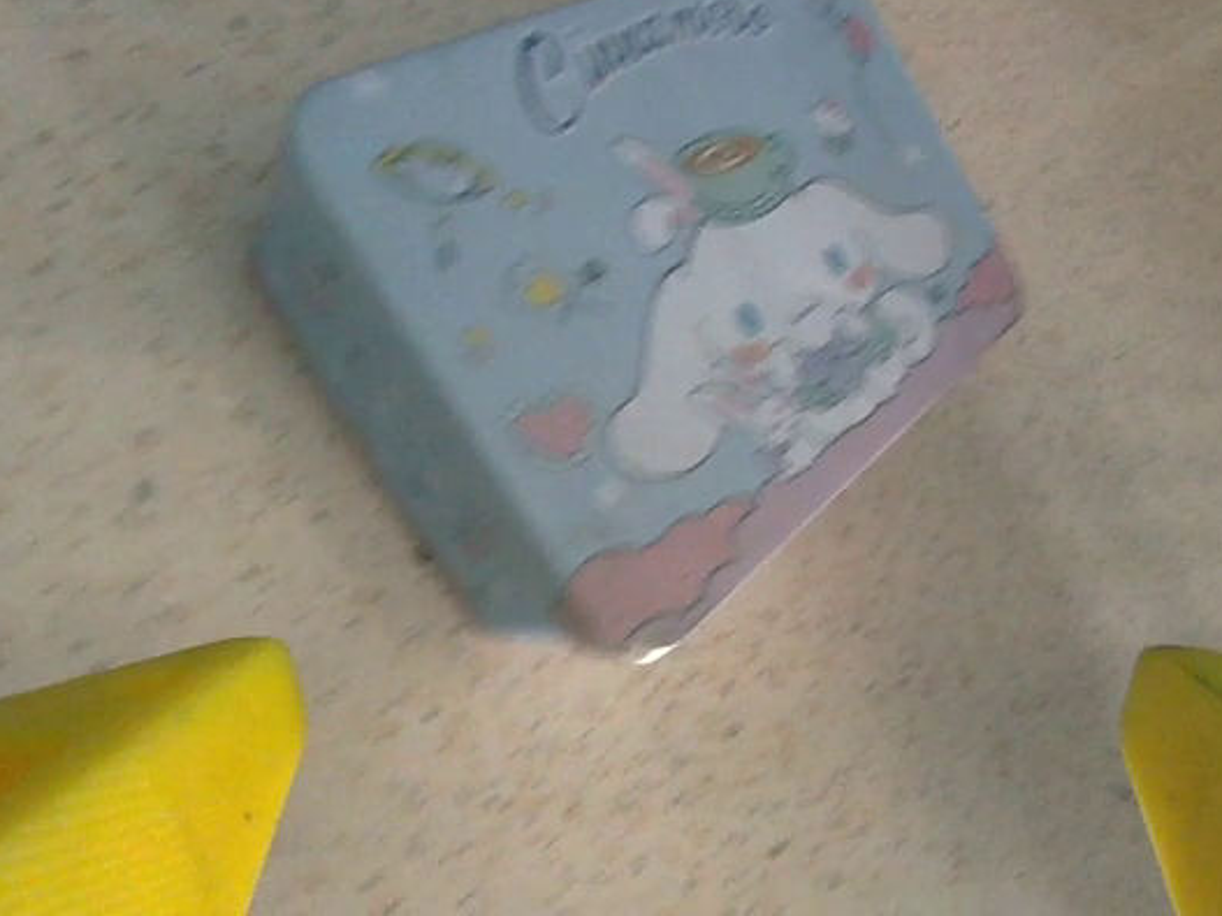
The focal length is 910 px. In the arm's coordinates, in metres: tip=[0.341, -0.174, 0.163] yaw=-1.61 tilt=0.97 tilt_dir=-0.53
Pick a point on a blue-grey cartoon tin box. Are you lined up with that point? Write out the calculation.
Blue-grey cartoon tin box: at (629, 260)
Spot straight below the gripper: (347, 678)
Gap right in the image ≈ 0.029 m
Gap up in the image ≈ 0.086 m
Image right, in the arm's axes = (cos(yaw), sin(yaw)) = (cos(-1.61), sin(-1.61)) = (-0.039, -0.999)
Image up, in the arm's axes = (-sin(yaw), cos(yaw)) = (0.999, -0.039)
Move = gap right × image right + gap up × image up = 0.029 × (-0.039, -0.999) + 0.086 × (0.999, -0.039) = (0.085, -0.032) m
New position = tip + move = (0.341, -0.174) + (0.085, -0.032) = (0.426, -0.206) m
Length of the move = √(0.085² + (-0.032)²) = 0.091 m
Lined up (within 0.02 m)? 0.091 ≥ 0.02, so no
